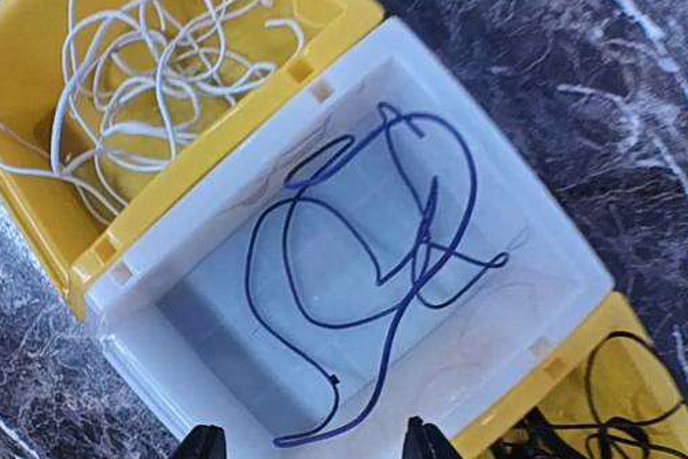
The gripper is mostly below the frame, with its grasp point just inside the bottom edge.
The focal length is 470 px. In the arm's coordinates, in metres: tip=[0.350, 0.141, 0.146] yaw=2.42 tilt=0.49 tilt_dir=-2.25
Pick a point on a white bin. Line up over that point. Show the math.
White bin: pixel (175, 325)
Where the gripper would land: (320, 330)
Offset right in the image ~ -0.072 m
Offset up in the image ~ 0.000 m
Image right, in the arm's axes = (cos(yaw), sin(yaw)) = (cos(2.42), sin(2.42)) = (-0.751, 0.661)
Image up, in the arm's axes = (-sin(yaw), cos(yaw)) = (-0.661, -0.751)
Move = offset right * image right + offset up * image up = -0.072 * (-0.751, 0.661) + 0.000 * (-0.661, -0.751) = (0.054, -0.048) m
Goal = tip + move = (0.350, 0.141) + (0.054, -0.048) = (0.404, 0.093) m
Length of the move = sqrt(0.054**2 + (-0.048)**2) = 0.072 m
Lined up to begin with (within 0.02 m)? 0.072 >= 0.02, so no
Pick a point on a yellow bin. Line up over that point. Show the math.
Yellow bin: pixel (3, 70)
Where the gripper would land: (320, 330)
Offset right in the image ~ -0.141 m
Offset up in the image ~ 0.118 m
Image right, in the arm's axes = (cos(yaw), sin(yaw)) = (cos(2.42), sin(2.42)) = (-0.751, 0.661)
Image up, in the arm's axes = (-sin(yaw), cos(yaw)) = (-0.661, -0.751)
Move = offset right * image right + offset up * image up = -0.141 * (-0.751, 0.661) + 0.118 * (-0.661, -0.751) = (0.028, -0.182) m
Goal = tip + move = (0.350, 0.141) + (0.028, -0.182) = (0.378, -0.041) m
Length of the move = sqrt(0.028**2 + (-0.182)**2) = 0.184 m
Lined up to begin with (within 0.02 m)? 0.184 >= 0.02, so no
